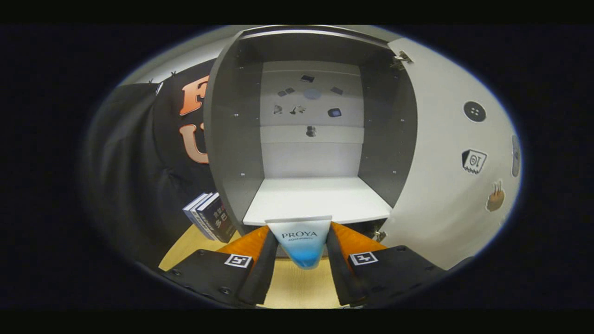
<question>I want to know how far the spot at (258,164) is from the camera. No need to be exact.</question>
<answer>0.45 metres</answer>
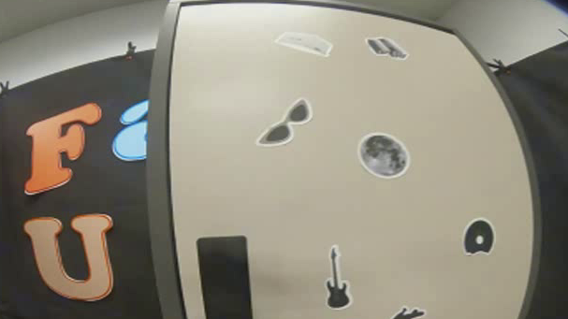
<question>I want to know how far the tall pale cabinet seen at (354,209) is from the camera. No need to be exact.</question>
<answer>0.24 metres</answer>
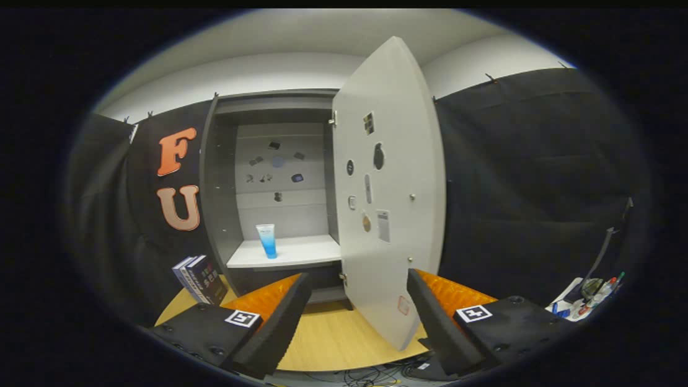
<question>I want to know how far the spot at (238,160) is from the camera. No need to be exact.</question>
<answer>0.72 metres</answer>
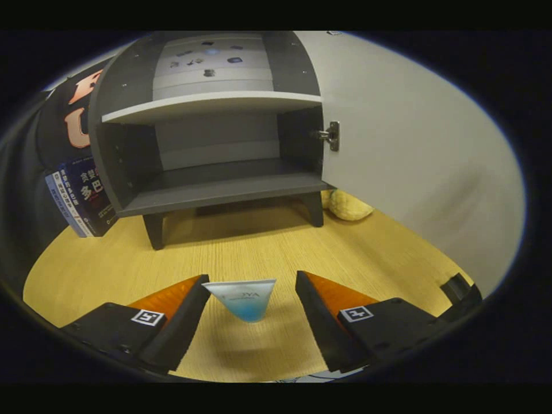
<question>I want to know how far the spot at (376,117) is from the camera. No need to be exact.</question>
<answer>0.18 metres</answer>
